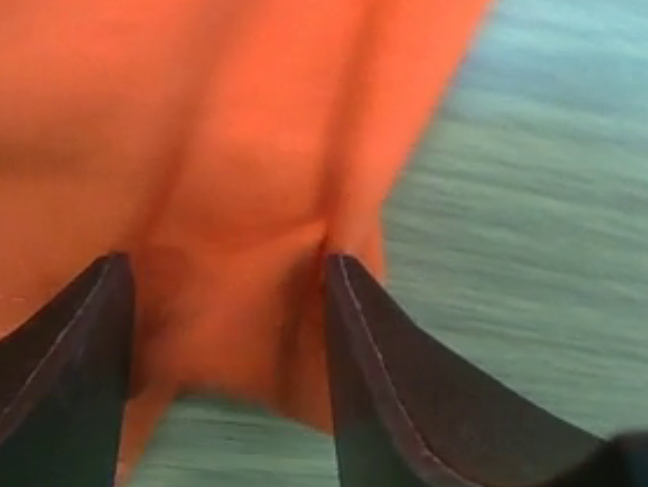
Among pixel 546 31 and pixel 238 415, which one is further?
pixel 238 415

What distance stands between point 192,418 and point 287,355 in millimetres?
23

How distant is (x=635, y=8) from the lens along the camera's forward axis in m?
0.14

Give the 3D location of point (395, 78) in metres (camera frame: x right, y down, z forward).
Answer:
(0.011, -0.025, 0.140)

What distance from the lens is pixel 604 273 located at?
160 mm

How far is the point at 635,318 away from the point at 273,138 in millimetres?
71

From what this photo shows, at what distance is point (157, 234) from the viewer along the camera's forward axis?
14.7cm

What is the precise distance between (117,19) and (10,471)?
7.4 centimetres

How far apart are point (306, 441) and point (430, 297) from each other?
3.6 cm

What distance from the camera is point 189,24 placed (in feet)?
0.44

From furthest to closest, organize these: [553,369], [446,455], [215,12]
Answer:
[553,369]
[215,12]
[446,455]

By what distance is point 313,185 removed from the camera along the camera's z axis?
145mm

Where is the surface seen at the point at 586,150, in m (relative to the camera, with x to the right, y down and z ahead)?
(0.042, -0.015, 0.151)

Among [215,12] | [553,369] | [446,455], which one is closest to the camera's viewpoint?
[446,455]

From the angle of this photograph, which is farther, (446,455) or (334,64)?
(334,64)

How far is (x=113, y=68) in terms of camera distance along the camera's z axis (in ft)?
0.44

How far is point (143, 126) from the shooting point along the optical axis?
14.0cm

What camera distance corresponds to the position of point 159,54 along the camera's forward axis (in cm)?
13.5

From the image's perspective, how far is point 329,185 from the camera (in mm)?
145

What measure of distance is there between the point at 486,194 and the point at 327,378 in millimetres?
42

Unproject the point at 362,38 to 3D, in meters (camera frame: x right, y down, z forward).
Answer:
(0.006, -0.031, 0.137)

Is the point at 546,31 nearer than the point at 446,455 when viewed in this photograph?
No
